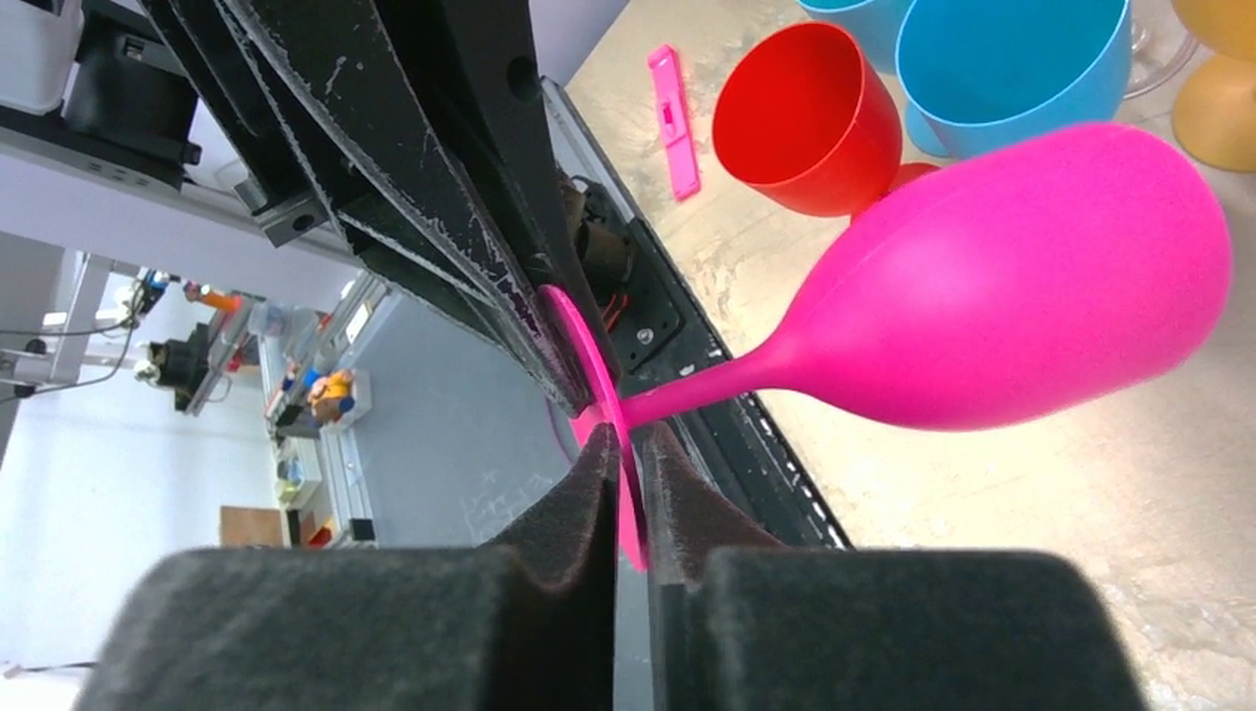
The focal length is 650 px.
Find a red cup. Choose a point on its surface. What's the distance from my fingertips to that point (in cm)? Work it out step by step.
Where the fingertips would meet: pixel (632, 431), depth ≈ 15.0 cm
Red cup: pixel (809, 134), depth ≈ 37.0 cm
Ahead = object depth − fingertip depth = 37.0 − 15.0 = 22.0 cm
Right of the fingertips ≈ 9.9 cm
Down from the fingertips ≈ -14.9 cm
Total distance = √(ahead² + right² + down²) = √(22.0² + 9.9² + (-14.9)²) = 28.4 cm
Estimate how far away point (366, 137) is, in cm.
12.2
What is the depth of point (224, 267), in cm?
91.0
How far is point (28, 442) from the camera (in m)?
2.24
